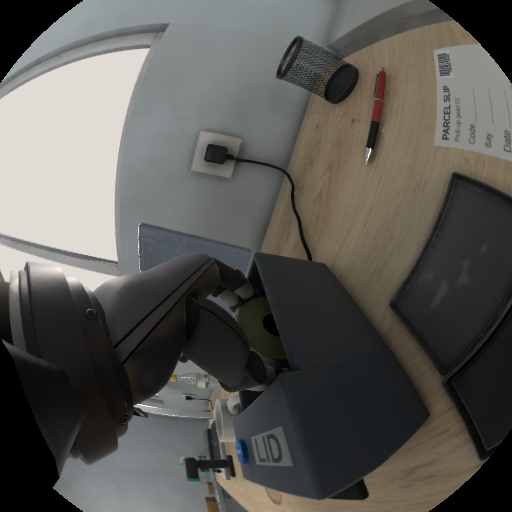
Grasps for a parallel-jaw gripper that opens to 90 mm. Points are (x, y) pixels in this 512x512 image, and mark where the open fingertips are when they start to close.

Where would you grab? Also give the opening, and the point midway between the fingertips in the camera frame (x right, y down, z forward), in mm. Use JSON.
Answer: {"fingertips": [[370, 113], [390, 109]], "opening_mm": 30, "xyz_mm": [132, -154, 123]}

